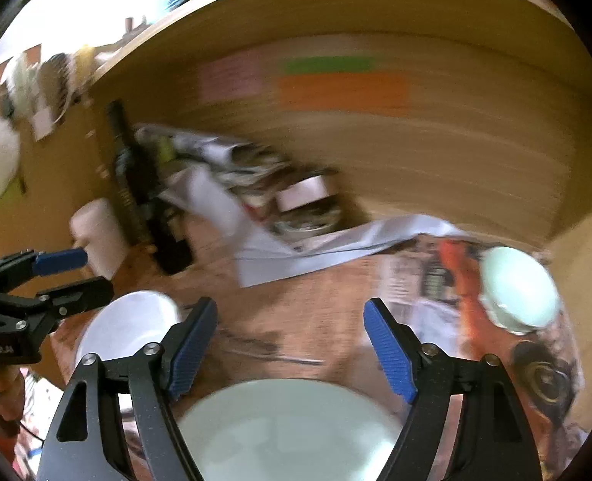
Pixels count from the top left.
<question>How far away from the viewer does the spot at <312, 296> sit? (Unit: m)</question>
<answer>0.29 metres from the camera.</answer>
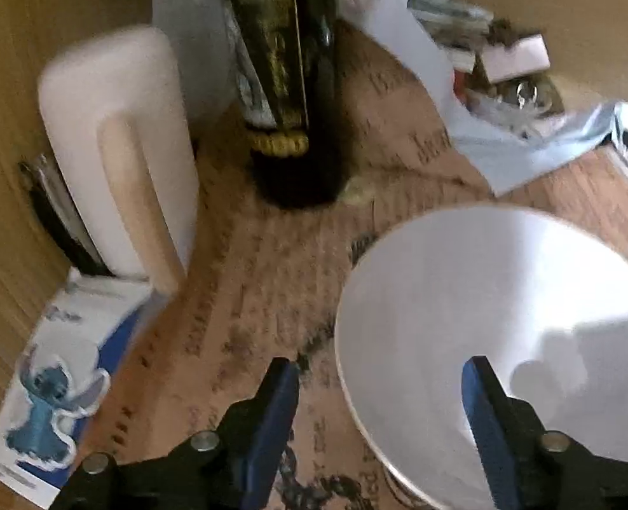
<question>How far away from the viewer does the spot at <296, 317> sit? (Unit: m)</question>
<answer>0.21 metres from the camera.</answer>
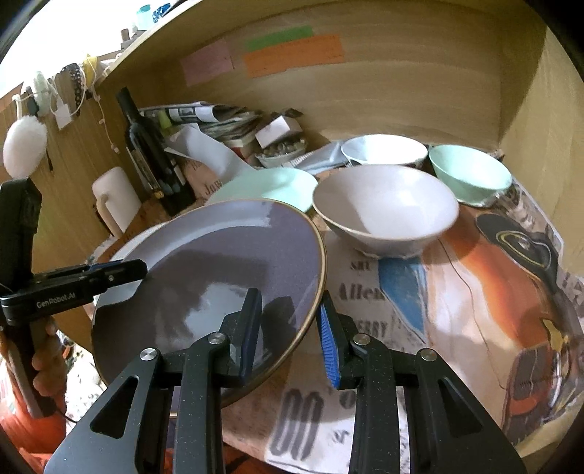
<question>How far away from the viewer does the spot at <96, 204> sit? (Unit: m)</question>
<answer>0.31 metres from the camera.</answer>
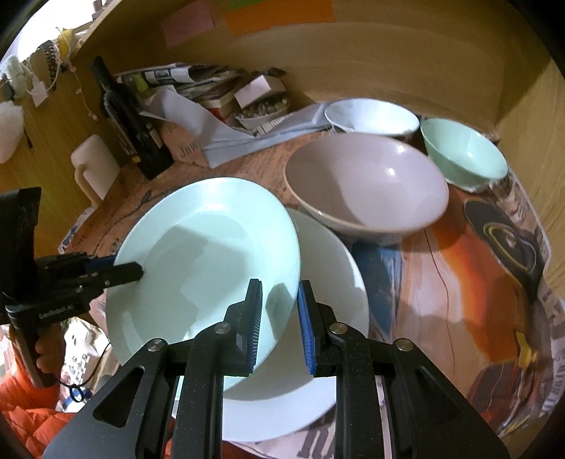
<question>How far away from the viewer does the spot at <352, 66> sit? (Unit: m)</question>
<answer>0.28 metres from the camera.</answer>
